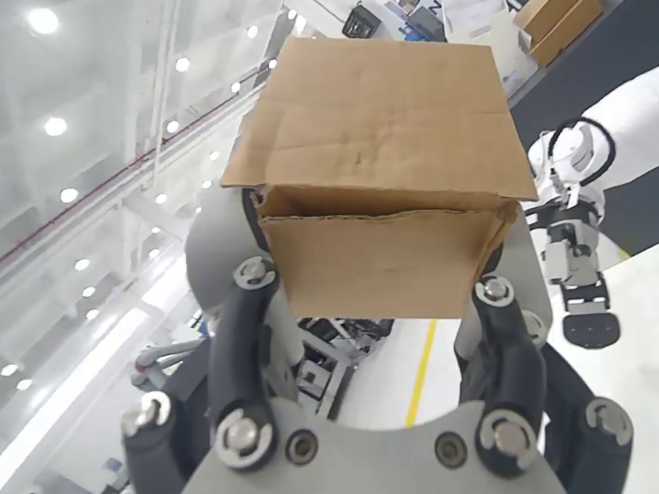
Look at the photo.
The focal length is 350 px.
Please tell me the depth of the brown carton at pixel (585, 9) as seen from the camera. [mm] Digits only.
953

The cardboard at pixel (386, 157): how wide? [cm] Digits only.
8.6

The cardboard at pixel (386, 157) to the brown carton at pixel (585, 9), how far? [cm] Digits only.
116.2

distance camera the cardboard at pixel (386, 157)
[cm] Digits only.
10.2

